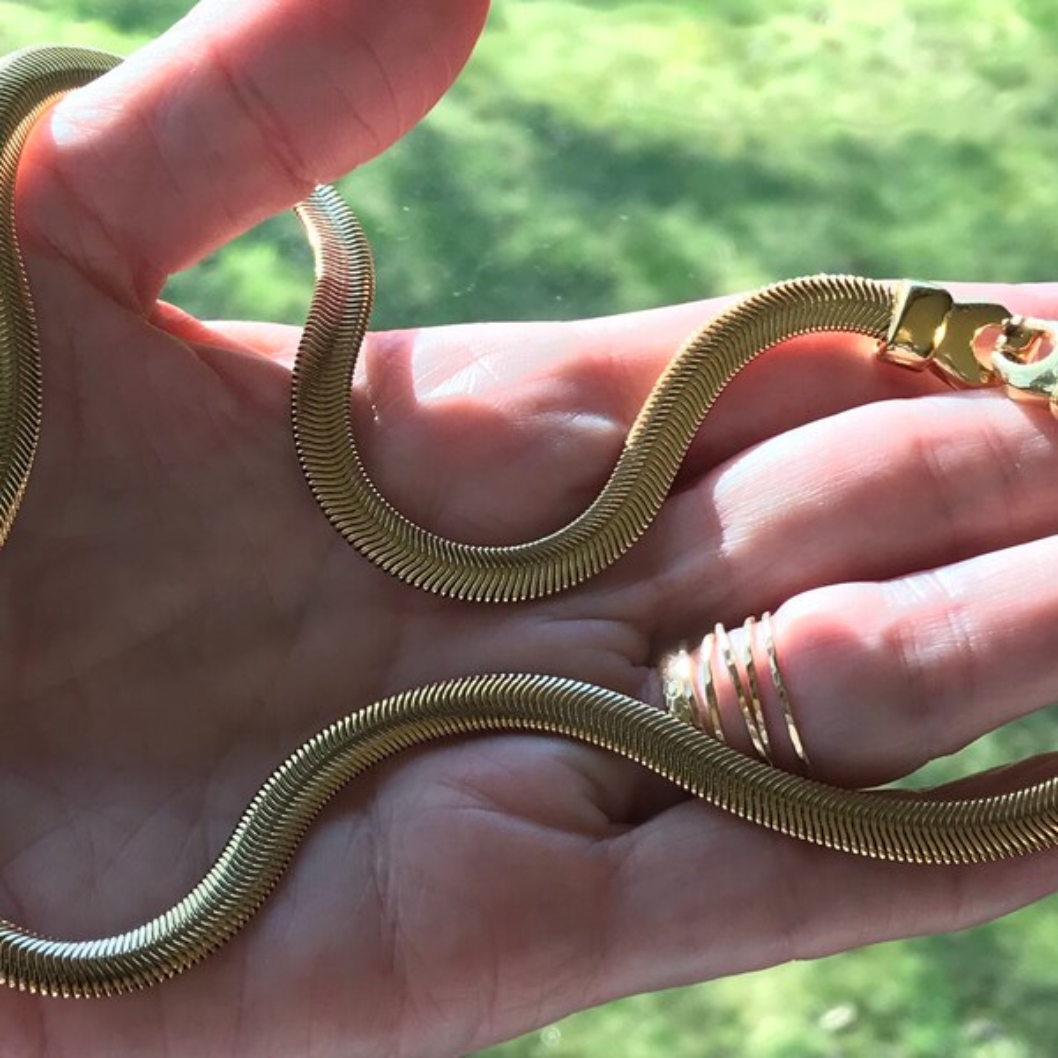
What is the depth value of the gold clasp @ <944, 335>? Report lengths in inches. Reply in plain English. In camera coordinates, the gold clasp @ <944, 335> has a depth of 8.9 inches.
Jaw opening for the gold clasp @ <944, 335>? Report lengths in inches. Reply in plain English. The width across the gold clasp @ <944, 335> works out to 0.3 inches.
